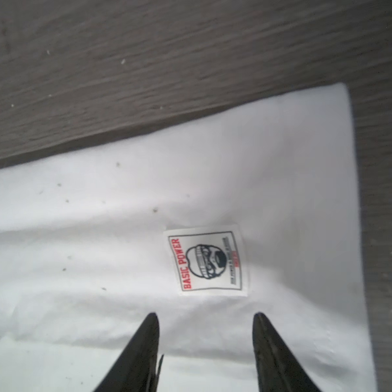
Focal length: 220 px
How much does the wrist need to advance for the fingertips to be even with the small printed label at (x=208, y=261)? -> 3.3 cm
